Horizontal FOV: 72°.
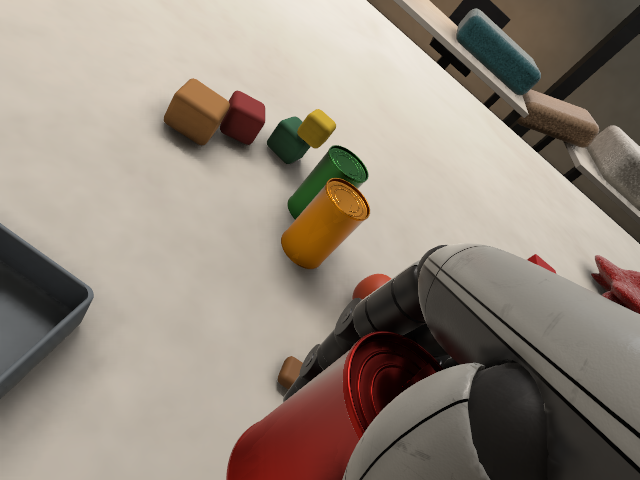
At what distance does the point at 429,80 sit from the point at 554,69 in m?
4.95

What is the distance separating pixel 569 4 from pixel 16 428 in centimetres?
635.6

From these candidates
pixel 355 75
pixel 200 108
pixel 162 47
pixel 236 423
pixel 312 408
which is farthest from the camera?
pixel 355 75

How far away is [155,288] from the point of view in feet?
1.31

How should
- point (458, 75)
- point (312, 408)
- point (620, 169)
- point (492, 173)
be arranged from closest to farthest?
1. point (312, 408)
2. point (492, 173)
3. point (620, 169)
4. point (458, 75)

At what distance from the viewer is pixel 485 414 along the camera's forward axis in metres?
0.09

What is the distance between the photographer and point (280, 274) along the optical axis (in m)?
0.51

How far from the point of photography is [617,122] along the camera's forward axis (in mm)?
5563

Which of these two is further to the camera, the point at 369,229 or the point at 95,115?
the point at 369,229

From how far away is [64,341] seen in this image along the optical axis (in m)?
0.33

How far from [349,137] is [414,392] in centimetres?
77.1

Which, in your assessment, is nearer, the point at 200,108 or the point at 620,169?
the point at 200,108

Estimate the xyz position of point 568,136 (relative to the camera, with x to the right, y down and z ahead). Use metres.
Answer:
(1.906, -0.794, 3.367)

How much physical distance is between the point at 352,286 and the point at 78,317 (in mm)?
332

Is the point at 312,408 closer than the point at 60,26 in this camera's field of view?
Yes

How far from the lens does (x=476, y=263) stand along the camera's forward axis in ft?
0.45

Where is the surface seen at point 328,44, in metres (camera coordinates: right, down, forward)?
(0.021, -0.493, 1.108)

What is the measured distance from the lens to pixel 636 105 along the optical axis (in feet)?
17.74

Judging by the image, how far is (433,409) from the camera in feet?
0.32

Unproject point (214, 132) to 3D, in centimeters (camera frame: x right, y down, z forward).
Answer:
(-13.9, -14.2, 58.0)

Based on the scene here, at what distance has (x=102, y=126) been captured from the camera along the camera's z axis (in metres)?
0.48

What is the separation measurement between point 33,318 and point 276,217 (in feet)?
0.98

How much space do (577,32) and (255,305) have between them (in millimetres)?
6194
